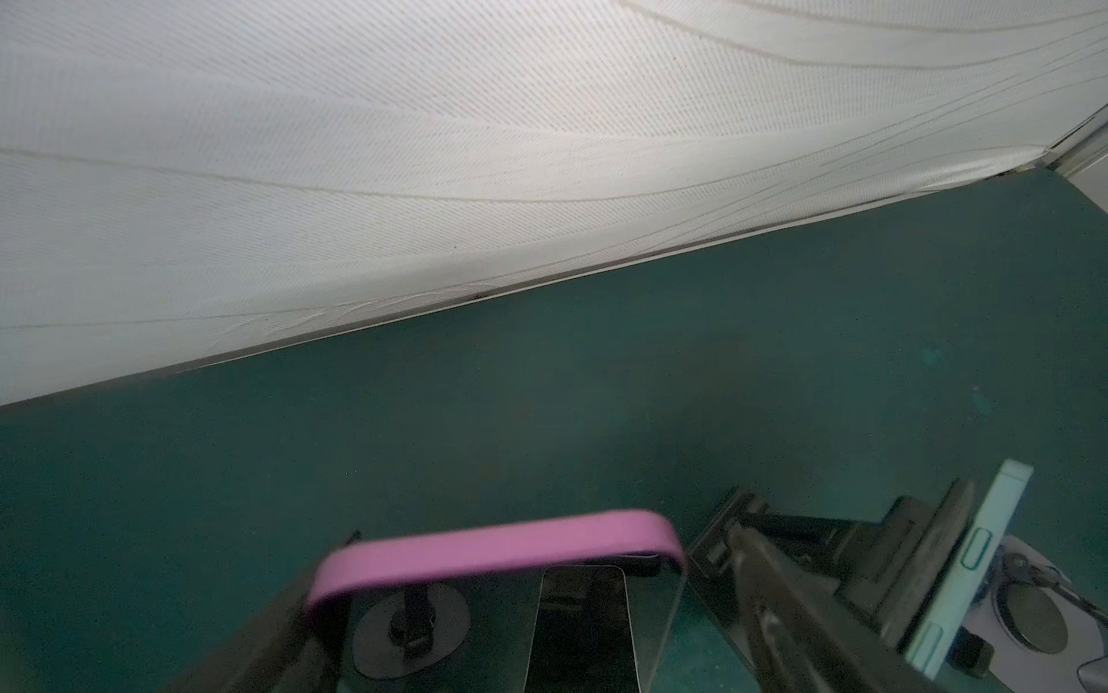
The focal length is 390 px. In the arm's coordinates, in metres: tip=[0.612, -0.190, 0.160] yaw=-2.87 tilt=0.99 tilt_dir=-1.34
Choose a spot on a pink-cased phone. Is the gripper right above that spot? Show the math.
Pink-cased phone: pixel (491, 555)
Going straight down, the gripper lands at: (544, 558)
Offset right in the image ≈ -0.011 m
Offset up in the image ≈ -0.001 m
Image right, in the arm's axes = (cos(yaw), sin(yaw)) = (cos(-2.87), sin(-2.87)) = (-0.963, -0.268)
Image up, in the arm's axes = (-sin(yaw), cos(yaw)) = (0.268, -0.963)
Move = offset right × image right + offset up × image up = -0.011 × (-0.963, -0.268) + (-0.001) × (0.268, -0.963) = (0.010, 0.004) m
Target = tip + move = (0.612, -0.190) + (0.010, 0.004) = (0.622, -0.186) m
Distance to move = √(0.010² + 0.004²) = 0.011 m
Lined up (within 0.02 m)? 0.011 < 0.02, so yes
